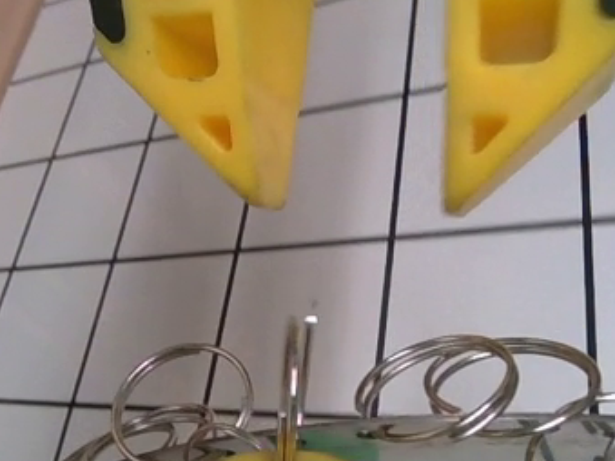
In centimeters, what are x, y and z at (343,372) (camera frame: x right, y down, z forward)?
(1.8, 7.3, 37.1)

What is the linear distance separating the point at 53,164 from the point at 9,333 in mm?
145

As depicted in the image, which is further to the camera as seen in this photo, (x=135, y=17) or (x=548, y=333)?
(x=548, y=333)

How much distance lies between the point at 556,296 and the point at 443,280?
0.06 m

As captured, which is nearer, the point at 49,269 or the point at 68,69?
the point at 49,269

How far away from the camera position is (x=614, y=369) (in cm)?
31.5

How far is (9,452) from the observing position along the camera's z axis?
1.456ft

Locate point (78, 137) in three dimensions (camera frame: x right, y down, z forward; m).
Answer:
(-0.185, -0.075, 0.572)

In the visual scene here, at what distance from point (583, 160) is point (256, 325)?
0.640 ft

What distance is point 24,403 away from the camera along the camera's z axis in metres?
0.46

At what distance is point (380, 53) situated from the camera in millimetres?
469

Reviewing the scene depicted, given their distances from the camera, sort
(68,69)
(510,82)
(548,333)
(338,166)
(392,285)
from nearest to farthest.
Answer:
(510,82) < (548,333) < (392,285) < (338,166) < (68,69)

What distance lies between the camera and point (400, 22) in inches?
18.71

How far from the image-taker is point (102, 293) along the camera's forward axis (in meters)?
0.47

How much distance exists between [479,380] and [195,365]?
0.538 ft

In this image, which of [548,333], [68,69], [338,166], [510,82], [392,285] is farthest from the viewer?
[68,69]

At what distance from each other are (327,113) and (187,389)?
0.633 ft

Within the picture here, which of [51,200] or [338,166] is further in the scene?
[51,200]

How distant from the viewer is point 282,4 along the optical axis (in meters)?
0.13

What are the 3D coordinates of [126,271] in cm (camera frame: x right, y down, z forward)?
(-12.2, 2.7, 47.5)

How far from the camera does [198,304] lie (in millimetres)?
434

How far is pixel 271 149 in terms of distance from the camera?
12.2cm

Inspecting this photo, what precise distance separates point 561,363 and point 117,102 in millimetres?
397
